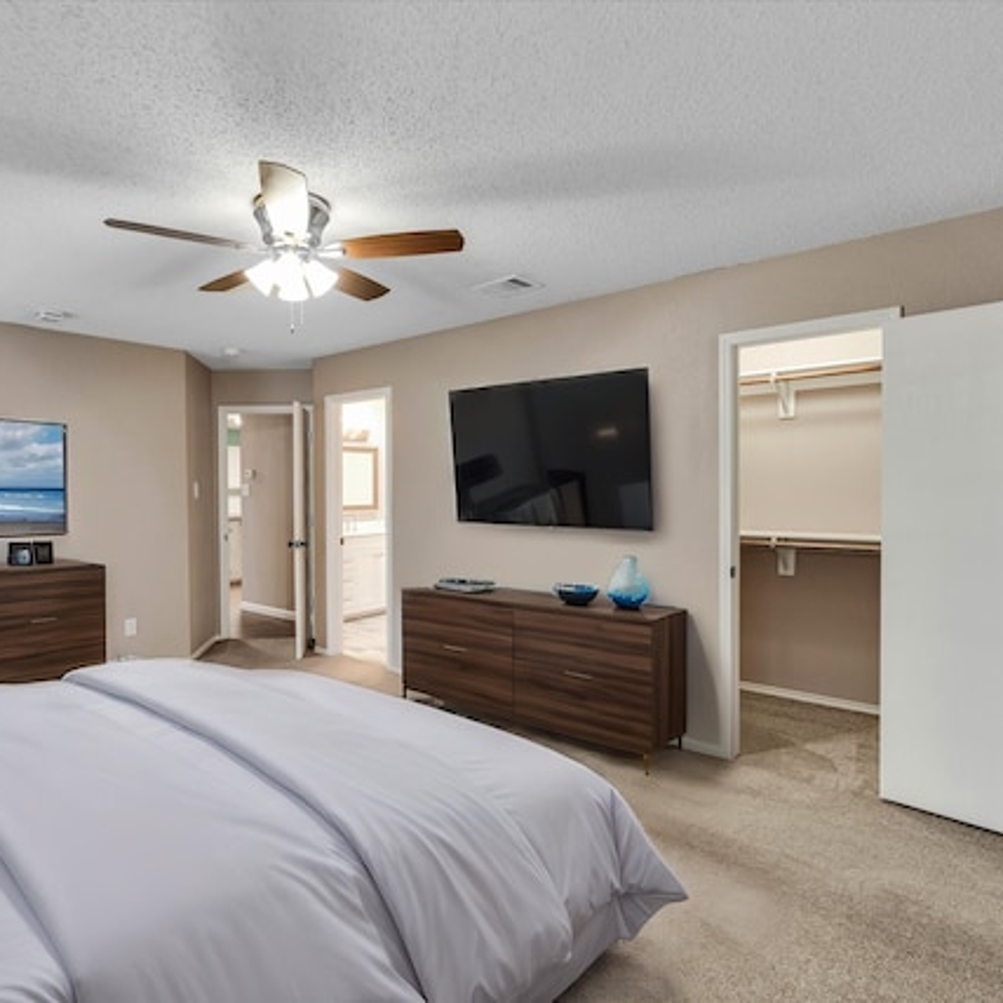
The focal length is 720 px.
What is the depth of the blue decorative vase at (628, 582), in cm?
365.2
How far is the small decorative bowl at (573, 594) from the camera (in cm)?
374.4
